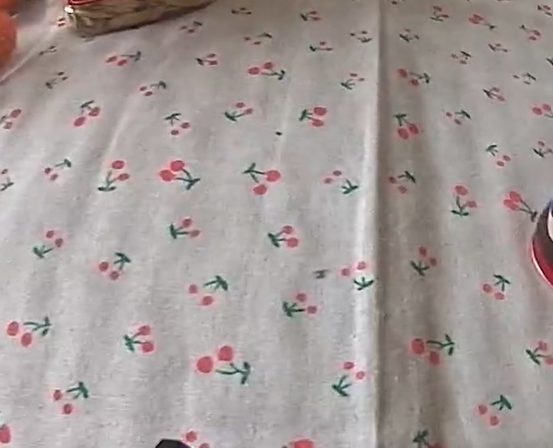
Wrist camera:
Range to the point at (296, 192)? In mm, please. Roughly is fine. Approximately 219 mm.
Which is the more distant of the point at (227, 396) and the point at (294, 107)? The point at (294, 107).
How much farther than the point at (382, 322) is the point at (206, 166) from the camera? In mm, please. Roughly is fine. Approximately 41 mm.
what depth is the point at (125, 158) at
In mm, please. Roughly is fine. Approximately 230 mm.
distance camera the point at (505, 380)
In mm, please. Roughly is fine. Approximately 179 mm.
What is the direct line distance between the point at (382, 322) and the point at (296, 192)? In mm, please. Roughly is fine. Approximately 66 mm.
